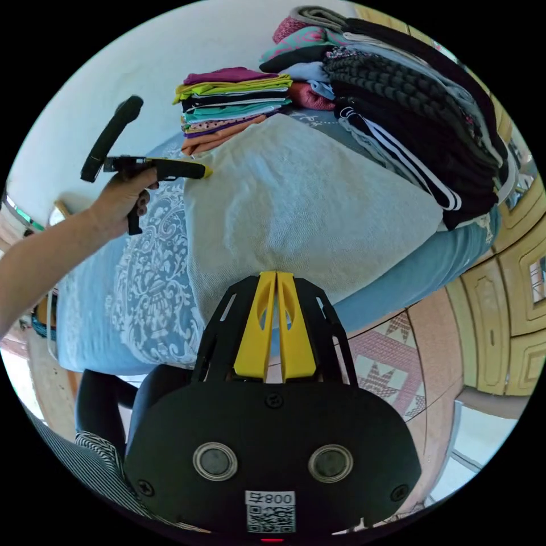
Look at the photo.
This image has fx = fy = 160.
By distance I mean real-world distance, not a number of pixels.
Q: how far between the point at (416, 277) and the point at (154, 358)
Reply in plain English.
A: Looks like 64.6 centimetres.
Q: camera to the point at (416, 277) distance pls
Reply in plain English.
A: The depth is 26.8 centimetres.
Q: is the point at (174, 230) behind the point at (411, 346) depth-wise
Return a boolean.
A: False
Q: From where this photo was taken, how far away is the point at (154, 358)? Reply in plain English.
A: Somewhere near 30.4 centimetres.
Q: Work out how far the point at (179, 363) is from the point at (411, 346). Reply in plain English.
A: It's about 132.9 centimetres.
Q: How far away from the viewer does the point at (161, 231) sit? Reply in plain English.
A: About 41.7 centimetres.
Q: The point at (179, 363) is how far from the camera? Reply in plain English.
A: 31.2 centimetres, roughly.
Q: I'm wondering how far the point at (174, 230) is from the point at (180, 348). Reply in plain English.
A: approx 33.0 centimetres
